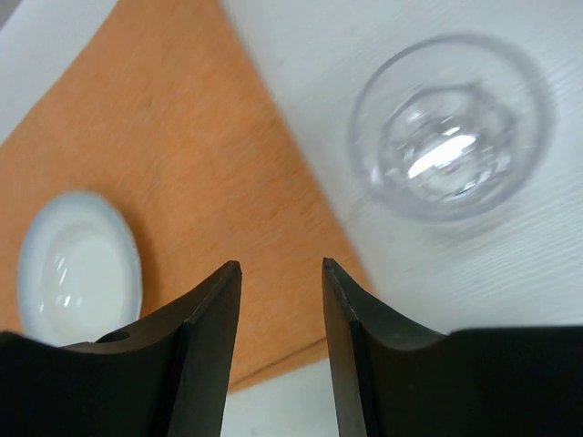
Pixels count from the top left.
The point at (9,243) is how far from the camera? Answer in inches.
17.2 in.
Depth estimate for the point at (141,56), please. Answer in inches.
13.3 in.
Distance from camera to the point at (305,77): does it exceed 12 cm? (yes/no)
Yes.
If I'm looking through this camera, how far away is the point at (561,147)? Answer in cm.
21.2 cm.
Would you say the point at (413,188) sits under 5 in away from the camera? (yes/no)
No.
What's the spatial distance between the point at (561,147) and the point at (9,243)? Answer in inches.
22.1 in.
